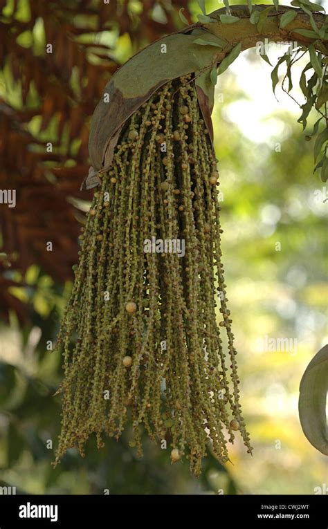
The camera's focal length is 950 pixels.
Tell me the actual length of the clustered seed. Approximately 1.8 ft
